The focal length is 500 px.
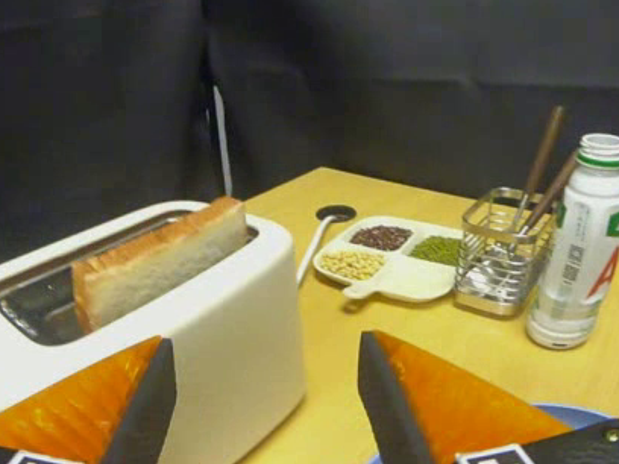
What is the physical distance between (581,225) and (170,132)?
0.89 metres

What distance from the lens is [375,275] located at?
1.680 ft

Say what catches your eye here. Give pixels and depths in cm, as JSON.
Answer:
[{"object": "slice", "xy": [161, 261], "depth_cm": 22.5}, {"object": "toaster", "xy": [219, 340], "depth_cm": 24.6}]

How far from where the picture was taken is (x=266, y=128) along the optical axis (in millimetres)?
1002

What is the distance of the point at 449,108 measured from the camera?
732mm

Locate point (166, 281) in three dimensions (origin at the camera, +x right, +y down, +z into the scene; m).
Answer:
(-0.067, 0.028, 0.230)

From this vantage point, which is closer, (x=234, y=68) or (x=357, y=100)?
(x=357, y=100)

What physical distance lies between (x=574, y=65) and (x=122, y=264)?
2.132ft

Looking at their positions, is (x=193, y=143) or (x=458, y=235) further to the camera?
(x=193, y=143)

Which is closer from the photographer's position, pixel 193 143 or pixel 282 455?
pixel 282 455

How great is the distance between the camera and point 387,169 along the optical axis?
0.85 metres

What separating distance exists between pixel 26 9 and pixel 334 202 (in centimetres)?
66.9

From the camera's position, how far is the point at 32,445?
83mm

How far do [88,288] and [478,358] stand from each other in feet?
1.07

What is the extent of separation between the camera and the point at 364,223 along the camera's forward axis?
628 millimetres

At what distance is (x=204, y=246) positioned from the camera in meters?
0.25

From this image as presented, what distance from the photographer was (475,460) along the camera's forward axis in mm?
78

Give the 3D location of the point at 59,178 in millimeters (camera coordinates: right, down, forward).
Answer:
(-473, -104, 858)
